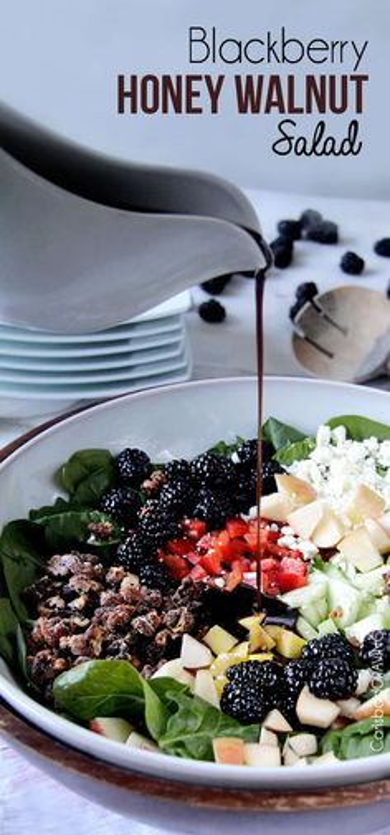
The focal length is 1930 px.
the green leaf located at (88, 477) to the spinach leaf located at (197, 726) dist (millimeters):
209
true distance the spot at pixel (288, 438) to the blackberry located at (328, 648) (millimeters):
196
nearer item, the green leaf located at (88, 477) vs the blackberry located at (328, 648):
blackberry
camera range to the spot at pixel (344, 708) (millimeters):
812
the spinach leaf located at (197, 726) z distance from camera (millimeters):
784
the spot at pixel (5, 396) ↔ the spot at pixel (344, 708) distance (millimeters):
319
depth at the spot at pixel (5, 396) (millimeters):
1049
